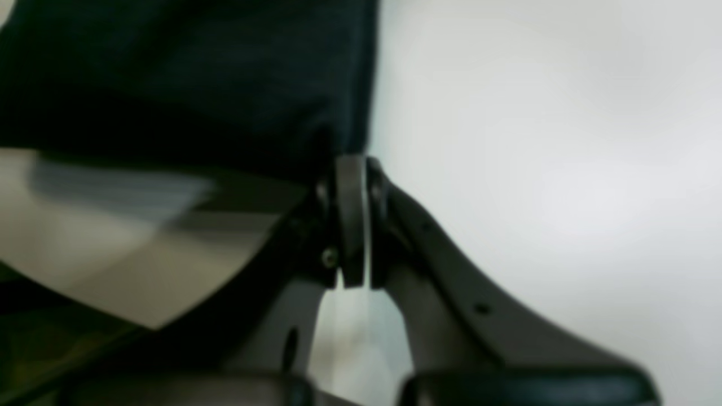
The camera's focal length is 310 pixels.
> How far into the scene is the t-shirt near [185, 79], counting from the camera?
13.3 centimetres
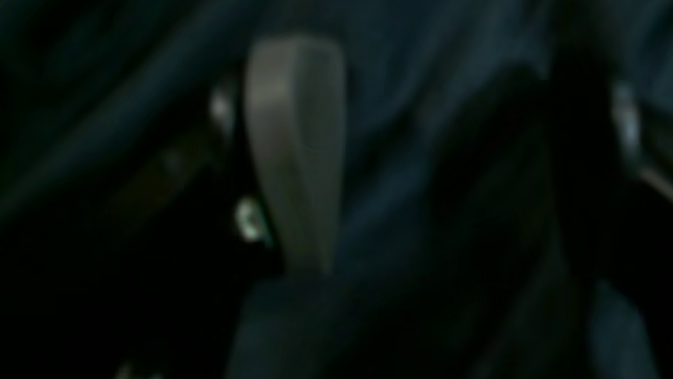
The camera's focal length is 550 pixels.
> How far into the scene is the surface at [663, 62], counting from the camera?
9.8 centimetres
